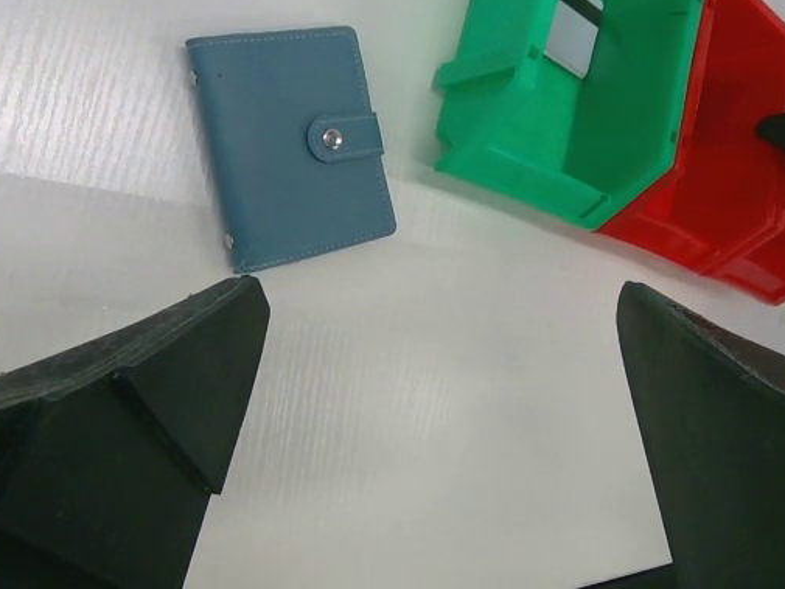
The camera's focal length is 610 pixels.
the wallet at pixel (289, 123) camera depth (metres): 0.27
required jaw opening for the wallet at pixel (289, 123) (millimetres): 77
